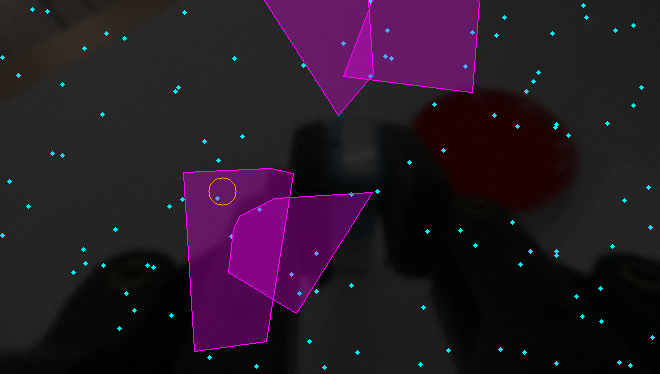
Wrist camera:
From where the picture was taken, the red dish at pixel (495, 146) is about 6.8 inches away.
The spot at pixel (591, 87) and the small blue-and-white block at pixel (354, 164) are 7.3 inches apart.
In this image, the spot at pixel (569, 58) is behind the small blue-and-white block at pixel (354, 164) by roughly 4.8 inches.
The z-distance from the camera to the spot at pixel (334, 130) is 4.5 inches.
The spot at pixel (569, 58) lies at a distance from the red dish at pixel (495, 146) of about 4.2 inches.
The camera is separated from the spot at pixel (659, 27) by 9.2 inches.
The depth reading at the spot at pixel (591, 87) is 8.2 inches.
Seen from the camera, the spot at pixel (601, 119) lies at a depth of 7.7 inches.
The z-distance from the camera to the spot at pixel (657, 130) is 7.4 inches.
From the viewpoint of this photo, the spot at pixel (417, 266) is 3.7 inches away.
